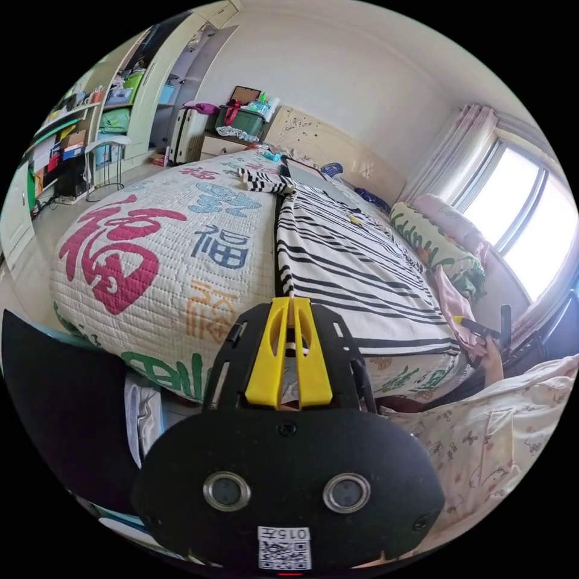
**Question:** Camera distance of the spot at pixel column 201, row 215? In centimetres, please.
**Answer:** 32.4

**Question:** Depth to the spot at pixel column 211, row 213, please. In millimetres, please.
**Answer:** 350

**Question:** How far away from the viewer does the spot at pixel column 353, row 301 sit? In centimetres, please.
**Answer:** 31.7

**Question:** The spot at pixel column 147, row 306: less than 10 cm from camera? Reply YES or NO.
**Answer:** NO.

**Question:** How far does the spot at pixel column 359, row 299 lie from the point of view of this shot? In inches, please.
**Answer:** 13.2

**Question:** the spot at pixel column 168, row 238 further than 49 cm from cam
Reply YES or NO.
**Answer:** NO.

